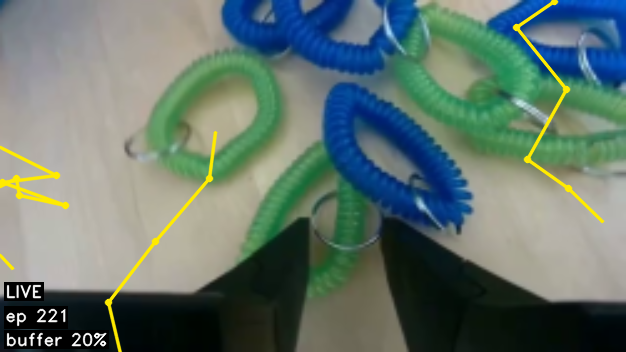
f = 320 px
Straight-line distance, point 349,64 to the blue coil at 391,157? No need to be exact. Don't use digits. three centimetres
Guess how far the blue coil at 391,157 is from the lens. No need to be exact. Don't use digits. nine centimetres
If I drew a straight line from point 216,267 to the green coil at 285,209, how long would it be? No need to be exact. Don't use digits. three centimetres
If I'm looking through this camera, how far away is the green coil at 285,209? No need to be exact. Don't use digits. nine centimetres
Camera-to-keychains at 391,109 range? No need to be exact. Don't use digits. nine centimetres
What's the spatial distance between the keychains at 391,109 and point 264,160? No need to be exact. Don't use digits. four centimetres
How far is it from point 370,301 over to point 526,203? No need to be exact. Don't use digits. five centimetres
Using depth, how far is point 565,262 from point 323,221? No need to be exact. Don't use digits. seven centimetres
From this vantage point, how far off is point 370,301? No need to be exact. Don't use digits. nine centimetres
